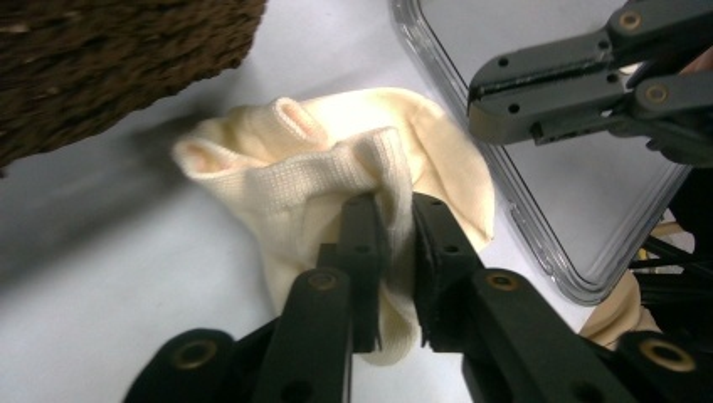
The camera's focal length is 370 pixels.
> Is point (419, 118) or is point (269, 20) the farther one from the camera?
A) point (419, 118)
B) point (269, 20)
B) point (269, 20)
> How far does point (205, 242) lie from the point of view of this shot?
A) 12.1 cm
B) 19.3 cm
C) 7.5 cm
A) 12.1 cm
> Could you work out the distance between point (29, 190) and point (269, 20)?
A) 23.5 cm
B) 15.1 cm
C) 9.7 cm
C) 9.7 cm
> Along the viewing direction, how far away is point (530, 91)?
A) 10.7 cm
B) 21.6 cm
A) 10.7 cm
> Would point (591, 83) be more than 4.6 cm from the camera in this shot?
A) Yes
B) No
A) Yes
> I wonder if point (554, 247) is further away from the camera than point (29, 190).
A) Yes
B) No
A) Yes
